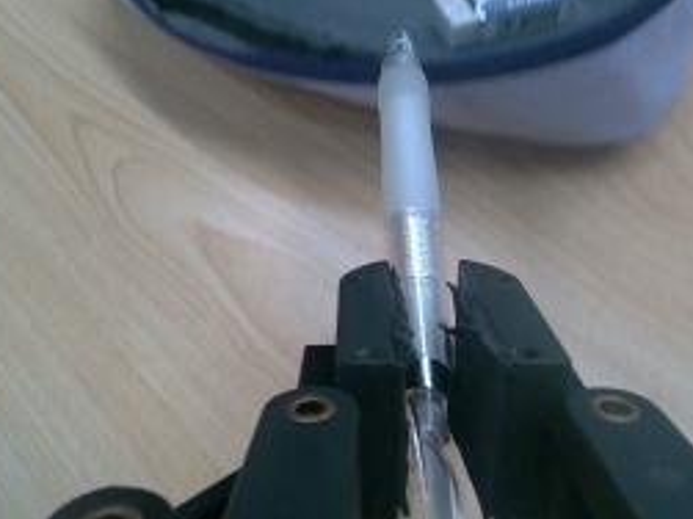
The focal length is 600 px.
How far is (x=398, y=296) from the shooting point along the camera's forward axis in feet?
0.304

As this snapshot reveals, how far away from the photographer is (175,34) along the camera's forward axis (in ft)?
0.606

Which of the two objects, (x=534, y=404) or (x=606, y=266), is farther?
(x=606, y=266)

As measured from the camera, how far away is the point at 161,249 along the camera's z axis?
0.612ft

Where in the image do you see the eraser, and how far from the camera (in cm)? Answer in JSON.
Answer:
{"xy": [498, 1], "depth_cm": 19.9}

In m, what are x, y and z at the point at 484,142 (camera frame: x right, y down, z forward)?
(0.045, -0.038, 0.195)

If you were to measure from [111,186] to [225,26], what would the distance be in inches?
2.63

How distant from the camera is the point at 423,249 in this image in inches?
3.85

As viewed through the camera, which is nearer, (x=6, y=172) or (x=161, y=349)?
(x=161, y=349)

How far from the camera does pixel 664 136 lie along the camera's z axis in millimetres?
190

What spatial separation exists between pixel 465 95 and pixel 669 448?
118mm

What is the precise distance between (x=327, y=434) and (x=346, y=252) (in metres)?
0.117

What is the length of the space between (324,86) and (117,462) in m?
0.116

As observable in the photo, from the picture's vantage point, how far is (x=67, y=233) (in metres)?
0.193

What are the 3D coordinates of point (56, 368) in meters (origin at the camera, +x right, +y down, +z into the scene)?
(-0.081, 0.031, 0.170)

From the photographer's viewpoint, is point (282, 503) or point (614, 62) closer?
point (282, 503)

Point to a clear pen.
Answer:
[410,208]

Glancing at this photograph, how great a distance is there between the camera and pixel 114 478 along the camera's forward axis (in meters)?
0.153

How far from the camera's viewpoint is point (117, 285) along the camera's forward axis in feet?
0.596
